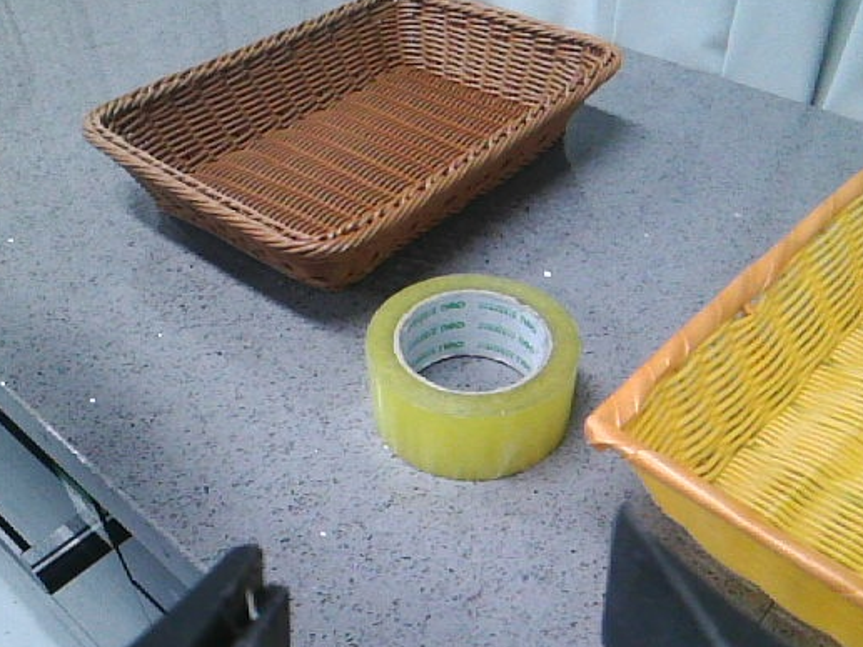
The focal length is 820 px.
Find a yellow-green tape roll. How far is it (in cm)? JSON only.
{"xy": [454, 434], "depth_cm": 39.5}
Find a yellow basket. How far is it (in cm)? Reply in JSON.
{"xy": [773, 427], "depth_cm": 42.5}
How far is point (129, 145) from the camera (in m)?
0.526
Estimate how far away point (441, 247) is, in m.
0.560
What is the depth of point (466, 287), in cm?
45.4
